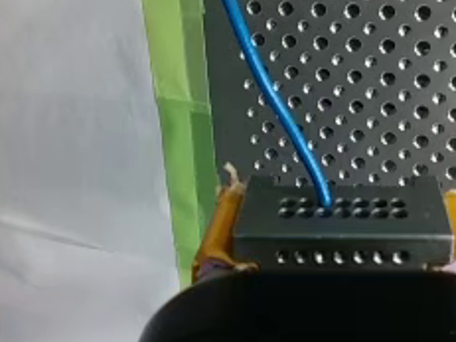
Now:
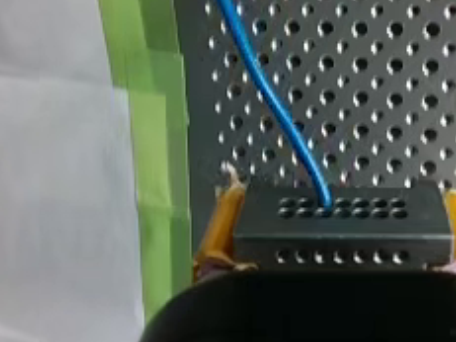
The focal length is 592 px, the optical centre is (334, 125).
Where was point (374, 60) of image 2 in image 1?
out of view
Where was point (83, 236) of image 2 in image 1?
[103, 130]
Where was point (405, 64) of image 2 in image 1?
out of view
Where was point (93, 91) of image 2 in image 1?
out of view
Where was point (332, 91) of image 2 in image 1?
out of view
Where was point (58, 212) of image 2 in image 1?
[76, 106]
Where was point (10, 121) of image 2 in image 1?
[20, 12]
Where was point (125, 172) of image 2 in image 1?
[141, 65]
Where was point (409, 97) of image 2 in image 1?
out of view
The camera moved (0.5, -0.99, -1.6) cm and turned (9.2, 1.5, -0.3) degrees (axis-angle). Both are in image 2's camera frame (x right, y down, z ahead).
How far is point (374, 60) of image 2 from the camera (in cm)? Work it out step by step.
In image 1: out of view, so can't triangulate
Depth ≈ 33.7 cm
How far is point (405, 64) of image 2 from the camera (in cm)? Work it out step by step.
In image 1: out of view, so can't triangulate
Depth ≈ 33.3 cm
